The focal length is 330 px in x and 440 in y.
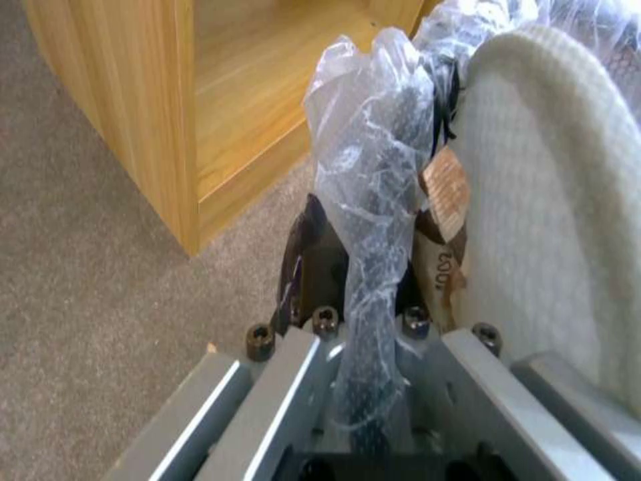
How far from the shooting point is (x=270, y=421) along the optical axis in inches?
2.67

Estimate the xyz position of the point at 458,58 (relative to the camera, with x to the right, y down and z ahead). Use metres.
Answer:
(0.050, -0.050, 0.117)

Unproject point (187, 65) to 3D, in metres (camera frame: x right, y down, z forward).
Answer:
(-0.122, -0.122, 0.297)

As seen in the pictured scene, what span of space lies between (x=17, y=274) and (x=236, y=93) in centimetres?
34.4

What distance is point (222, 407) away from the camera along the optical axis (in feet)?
0.252

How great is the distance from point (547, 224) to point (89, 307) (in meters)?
0.489

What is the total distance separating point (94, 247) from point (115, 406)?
6.74 inches

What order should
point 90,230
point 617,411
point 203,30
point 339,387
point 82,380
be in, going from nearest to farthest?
point 617,411
point 339,387
point 82,380
point 90,230
point 203,30

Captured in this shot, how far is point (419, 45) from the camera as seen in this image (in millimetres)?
123

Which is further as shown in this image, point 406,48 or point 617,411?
point 406,48

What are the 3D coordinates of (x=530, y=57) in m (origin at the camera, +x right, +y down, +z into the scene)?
(0.058, -0.038, 0.089)

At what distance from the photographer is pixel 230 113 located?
49.2cm

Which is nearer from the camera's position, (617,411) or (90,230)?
(617,411)

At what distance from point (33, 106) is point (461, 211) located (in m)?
0.660

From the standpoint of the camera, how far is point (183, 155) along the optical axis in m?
0.351

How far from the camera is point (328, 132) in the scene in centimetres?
11.7

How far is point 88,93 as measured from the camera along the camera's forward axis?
472 millimetres

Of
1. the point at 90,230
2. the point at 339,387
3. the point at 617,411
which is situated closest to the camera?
the point at 617,411

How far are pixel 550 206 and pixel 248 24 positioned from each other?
0.620m

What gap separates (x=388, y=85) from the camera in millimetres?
109

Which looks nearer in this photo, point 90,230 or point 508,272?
point 508,272

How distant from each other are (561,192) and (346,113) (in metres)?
0.067

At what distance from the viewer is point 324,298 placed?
10.6 cm
